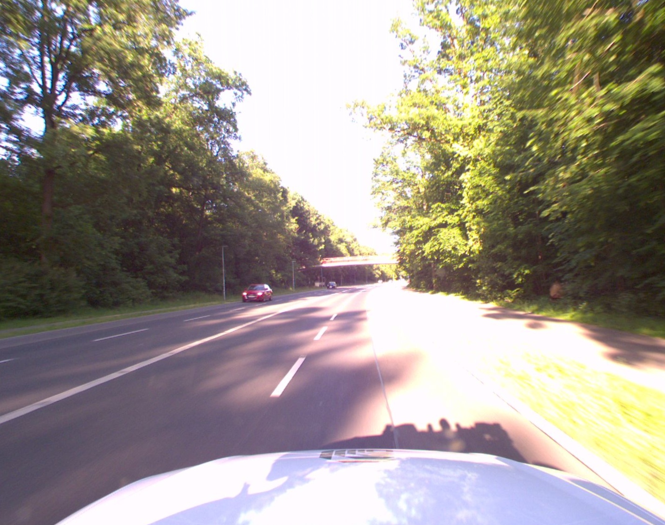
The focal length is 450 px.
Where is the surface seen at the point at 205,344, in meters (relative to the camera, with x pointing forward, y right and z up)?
(11.08, -3.09, -2.00)

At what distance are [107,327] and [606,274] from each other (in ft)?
55.1

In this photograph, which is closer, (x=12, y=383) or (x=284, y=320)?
(x=12, y=383)

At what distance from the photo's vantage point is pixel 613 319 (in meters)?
13.1

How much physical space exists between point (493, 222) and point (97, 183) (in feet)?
67.2

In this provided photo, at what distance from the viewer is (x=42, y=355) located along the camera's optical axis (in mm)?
9825

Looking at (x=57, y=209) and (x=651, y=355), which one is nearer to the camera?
(x=651, y=355)

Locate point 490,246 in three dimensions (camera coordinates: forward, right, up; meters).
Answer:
(25.38, 9.08, 0.86)

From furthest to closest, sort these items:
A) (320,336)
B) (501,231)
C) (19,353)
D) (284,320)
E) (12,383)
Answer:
(501,231), (284,320), (320,336), (19,353), (12,383)

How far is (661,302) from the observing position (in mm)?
12946

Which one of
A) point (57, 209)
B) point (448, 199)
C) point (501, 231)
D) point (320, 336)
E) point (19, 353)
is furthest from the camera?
point (448, 199)

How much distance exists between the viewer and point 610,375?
20.9ft

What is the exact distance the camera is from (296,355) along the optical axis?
924 cm

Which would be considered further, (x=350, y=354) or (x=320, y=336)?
(x=320, y=336)

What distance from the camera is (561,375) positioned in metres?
6.66

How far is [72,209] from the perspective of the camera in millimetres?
30721

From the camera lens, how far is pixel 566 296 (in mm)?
17926

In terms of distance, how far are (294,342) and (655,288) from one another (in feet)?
36.2

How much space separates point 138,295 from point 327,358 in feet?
86.3

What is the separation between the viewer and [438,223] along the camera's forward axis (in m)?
33.4

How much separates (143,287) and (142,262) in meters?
2.26

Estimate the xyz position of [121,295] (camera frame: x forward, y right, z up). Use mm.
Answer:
(30685, -14058, -2198)

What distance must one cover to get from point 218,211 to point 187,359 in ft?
131
